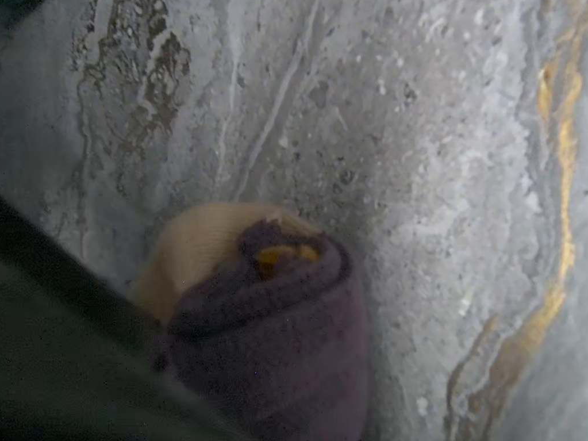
1. Which of the surface at (153, 148) and the surface at (522, 127) is at the greater distance from the camera? Reply in plain English.
From the camera's viewpoint, the farther of the surface at (153, 148) and the surface at (522, 127) is the surface at (153, 148).
2. Pick the nearer of the surface at (229, 31) and the surface at (59, 131). Reply in plain English.
Comparing how far the surface at (229, 31) and the surface at (59, 131) are from the camera, the nearer is the surface at (229, 31).
3. What's the 3D distance the surface at (553, 288) to the surface at (59, 131) in cm? Roughly is fine. Reply in plain English.
The 3D distance between the surface at (553, 288) and the surface at (59, 131) comes to 15 centimeters.
4. Estimate depth: the surface at (117, 121). (Unit: cm) Roughly is fine. Reply in plain English.
From where the picture was taken, the surface at (117, 121) is about 13 centimeters away.
5. How far off is the surface at (553, 288) from whoever took this picture in cm? Roughly is fine. Reply in plain English.
The depth of the surface at (553, 288) is 7 centimeters.
6. Estimate depth: the surface at (573, 287). (Unit: cm) Roughly is fine. Reply in plain English.
The distance between the camera and the surface at (573, 287) comes out to 7 centimeters.
